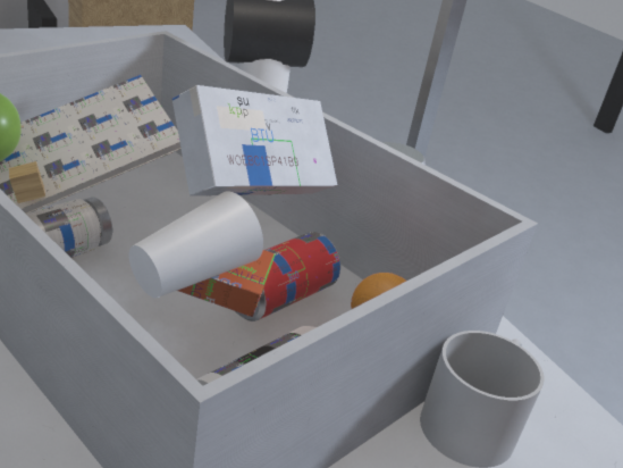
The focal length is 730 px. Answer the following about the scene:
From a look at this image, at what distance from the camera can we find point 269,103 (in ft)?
2.343

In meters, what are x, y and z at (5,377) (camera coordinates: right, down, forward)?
(-0.283, 0.133, 0.650)

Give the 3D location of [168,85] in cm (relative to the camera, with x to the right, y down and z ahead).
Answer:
(-20.8, -21.5, 104.2)

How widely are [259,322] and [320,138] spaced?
206 mm

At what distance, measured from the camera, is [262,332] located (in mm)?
761

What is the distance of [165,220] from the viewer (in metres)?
0.913

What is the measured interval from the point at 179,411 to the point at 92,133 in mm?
456

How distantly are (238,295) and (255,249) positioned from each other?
4.9 cm

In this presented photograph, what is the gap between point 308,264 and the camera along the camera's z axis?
2.559 feet

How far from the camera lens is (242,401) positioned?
47.3cm

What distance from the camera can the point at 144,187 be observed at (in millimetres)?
974

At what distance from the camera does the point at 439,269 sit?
60.7 cm

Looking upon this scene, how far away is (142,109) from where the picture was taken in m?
0.837

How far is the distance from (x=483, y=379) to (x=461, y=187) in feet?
0.618

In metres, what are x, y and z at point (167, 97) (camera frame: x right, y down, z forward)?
(-0.211, -0.201, 1.052)

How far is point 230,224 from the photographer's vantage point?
2.080 ft

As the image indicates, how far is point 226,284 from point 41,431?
0.672 feet
